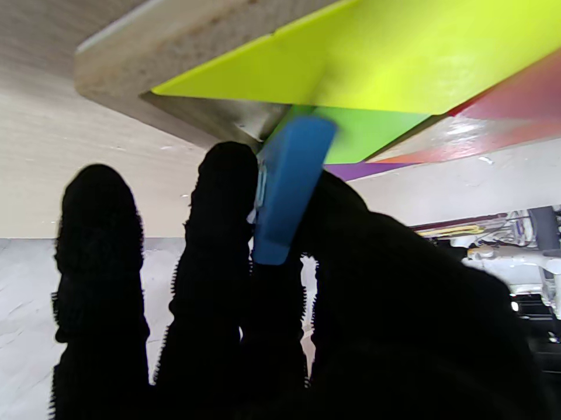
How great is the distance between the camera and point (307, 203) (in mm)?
89

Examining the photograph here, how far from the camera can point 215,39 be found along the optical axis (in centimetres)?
6.2

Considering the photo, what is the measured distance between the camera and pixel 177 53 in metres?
0.065

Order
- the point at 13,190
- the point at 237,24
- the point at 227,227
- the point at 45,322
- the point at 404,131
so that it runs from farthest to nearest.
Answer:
1. the point at 45,322
2. the point at 13,190
3. the point at 404,131
4. the point at 227,227
5. the point at 237,24

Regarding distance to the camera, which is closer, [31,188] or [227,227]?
[227,227]

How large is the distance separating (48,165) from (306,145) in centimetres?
12.9

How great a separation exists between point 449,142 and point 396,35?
9.1 centimetres

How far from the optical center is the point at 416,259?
0.060 m

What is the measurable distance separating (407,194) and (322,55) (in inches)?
11.86

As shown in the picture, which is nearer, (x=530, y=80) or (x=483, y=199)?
(x=530, y=80)

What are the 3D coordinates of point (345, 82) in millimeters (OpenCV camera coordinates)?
(16, -33, 83)

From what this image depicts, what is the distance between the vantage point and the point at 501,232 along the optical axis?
1.897 metres

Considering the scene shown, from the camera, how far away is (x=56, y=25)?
6.7 centimetres

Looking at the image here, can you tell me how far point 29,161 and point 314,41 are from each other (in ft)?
0.450

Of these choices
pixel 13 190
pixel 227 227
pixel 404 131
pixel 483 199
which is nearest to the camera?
pixel 227 227

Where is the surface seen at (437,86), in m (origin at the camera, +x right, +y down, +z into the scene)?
(0.044, -0.034, 0.092)

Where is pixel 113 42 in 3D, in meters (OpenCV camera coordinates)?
(-0.037, -0.037, 0.068)

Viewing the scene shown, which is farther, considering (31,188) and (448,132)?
(31,188)

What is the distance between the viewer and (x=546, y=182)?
0.385 meters

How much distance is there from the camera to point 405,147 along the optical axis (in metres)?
0.141

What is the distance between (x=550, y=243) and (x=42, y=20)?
75.10 inches

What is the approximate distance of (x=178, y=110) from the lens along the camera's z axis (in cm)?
9.0

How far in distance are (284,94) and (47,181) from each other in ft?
0.491
